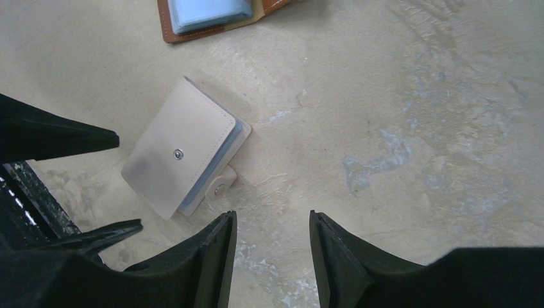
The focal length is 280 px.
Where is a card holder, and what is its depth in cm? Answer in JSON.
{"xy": [191, 140], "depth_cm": 23.3}
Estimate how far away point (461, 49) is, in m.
0.21
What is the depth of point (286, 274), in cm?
24.6
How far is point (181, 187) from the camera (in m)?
0.23
